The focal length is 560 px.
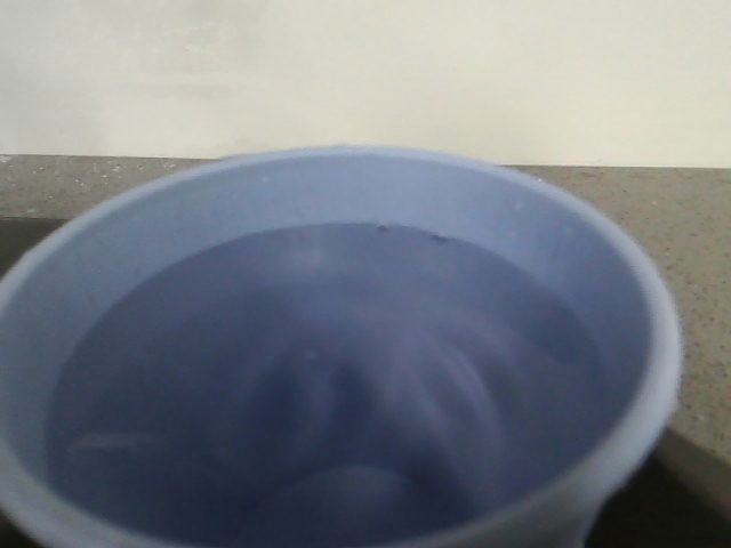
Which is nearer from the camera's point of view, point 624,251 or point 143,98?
point 624,251

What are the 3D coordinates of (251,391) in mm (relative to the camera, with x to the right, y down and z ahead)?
(-26, 29, 124)

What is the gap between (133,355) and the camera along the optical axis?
0.352 ft

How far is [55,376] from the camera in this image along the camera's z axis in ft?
0.304

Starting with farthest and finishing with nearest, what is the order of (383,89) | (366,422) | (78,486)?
(383,89) → (366,422) → (78,486)

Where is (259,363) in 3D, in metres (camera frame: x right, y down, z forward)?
(-0.025, 0.023, 0.126)

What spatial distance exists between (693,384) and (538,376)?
125 mm

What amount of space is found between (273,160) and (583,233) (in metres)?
0.067

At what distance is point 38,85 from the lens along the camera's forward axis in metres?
0.375

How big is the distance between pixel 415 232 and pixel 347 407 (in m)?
0.045

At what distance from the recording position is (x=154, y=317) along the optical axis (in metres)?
0.113

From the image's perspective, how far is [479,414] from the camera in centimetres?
12.5

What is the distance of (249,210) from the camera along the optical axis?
125 millimetres

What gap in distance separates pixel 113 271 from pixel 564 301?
0.091 meters

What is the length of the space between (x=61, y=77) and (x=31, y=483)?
0.373 m

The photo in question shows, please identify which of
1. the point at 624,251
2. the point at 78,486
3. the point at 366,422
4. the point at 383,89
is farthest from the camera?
the point at 383,89

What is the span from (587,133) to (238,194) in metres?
0.303

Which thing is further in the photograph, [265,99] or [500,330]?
[265,99]

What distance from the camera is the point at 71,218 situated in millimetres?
320

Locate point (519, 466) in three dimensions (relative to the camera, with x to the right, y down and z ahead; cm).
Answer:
(3.1, 4.2, 11.6)

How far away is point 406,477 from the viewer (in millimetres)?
133

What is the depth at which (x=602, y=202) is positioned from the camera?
0.331 meters

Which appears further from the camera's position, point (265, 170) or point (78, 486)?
point (265, 170)
